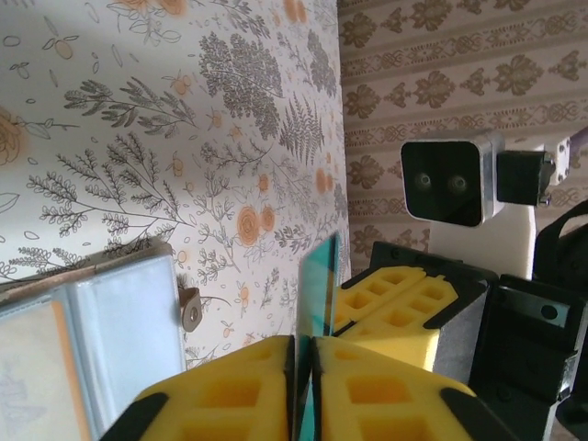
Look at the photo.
In this photo, does the spot at x=16, y=242 lie less than 0.1 meters from the point the shot was taken from?
A) No
B) Yes
A)

In this photo, does the spot at x=48, y=185 lie less than 0.1 meters from the point the shot was taken from?
A) Yes
B) No
B)

In this photo, does the spot at x=62, y=384 lie less than 0.1 meters from the point the shot was taken from?
A) Yes
B) No
B)

In this photo, does the spot at x=31, y=168 lie less than 0.3 meters from the point the shot was taken from?
A) Yes
B) No
A)

